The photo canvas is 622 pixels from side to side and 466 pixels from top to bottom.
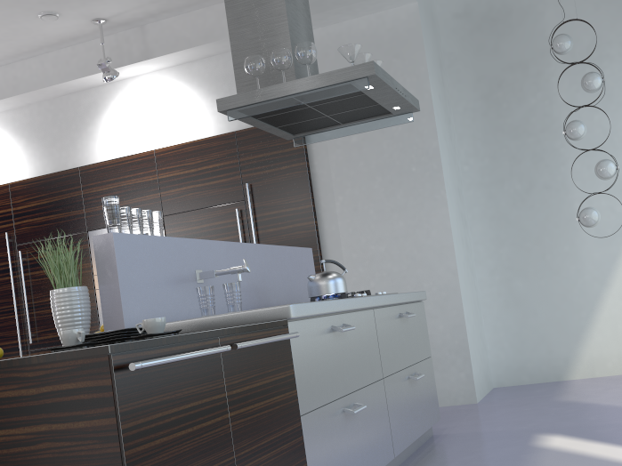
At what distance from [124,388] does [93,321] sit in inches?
218

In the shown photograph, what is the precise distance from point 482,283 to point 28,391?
5363 millimetres

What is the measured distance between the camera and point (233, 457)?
2.38m

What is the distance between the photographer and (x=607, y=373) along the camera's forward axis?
6461 millimetres

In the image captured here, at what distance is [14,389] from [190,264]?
5.79 feet

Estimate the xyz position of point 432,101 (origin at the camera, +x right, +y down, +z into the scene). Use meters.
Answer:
(0.97, -1.04, 6.26)

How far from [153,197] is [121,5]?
63.8 inches

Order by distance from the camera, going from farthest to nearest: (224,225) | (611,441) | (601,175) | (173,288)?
(224,225) → (601,175) → (611,441) → (173,288)

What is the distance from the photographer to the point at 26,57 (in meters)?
7.29

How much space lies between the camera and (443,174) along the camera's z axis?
6.19m

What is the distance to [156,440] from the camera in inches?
79.9

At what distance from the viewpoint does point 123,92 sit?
24.0ft

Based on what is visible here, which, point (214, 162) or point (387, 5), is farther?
point (214, 162)

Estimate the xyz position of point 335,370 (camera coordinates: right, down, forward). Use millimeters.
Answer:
(101, 580, 3305)

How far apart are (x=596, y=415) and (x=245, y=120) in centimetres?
277

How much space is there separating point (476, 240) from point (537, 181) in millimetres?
724

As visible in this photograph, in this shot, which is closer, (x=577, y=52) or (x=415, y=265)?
(x=415, y=265)

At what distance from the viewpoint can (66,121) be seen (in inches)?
296

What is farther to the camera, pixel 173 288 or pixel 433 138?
pixel 433 138

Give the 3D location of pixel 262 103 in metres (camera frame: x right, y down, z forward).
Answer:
(-0.26, -0.69, 4.30)

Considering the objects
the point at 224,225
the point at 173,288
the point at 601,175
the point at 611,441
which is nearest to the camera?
the point at 173,288

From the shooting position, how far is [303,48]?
4.30 meters

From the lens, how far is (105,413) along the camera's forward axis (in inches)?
75.6
